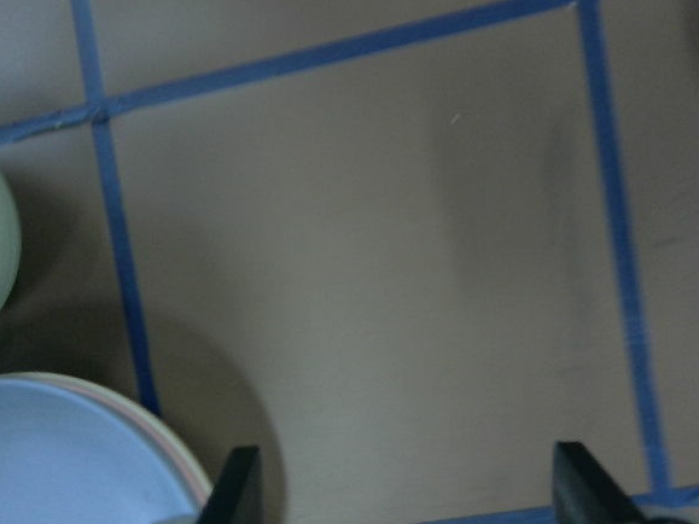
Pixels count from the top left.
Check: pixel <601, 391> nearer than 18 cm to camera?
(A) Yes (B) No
(B) No
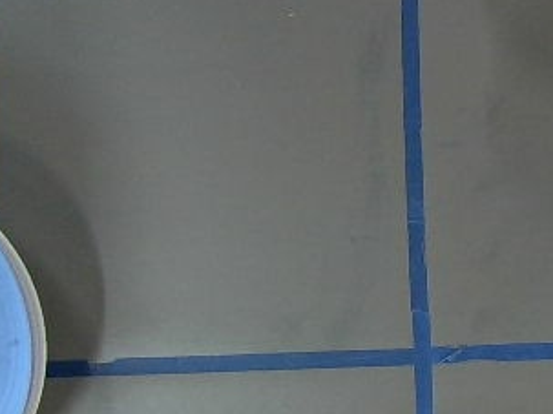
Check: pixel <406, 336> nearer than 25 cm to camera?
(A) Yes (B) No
(B) No
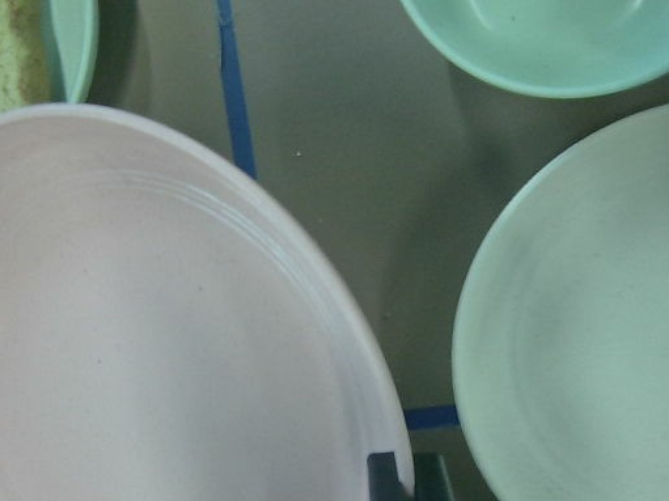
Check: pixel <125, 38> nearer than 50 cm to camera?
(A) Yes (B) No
(A) Yes
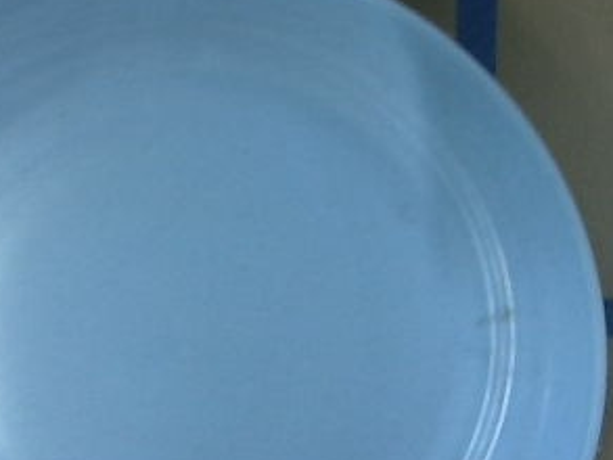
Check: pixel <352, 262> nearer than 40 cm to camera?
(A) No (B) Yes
(B) Yes
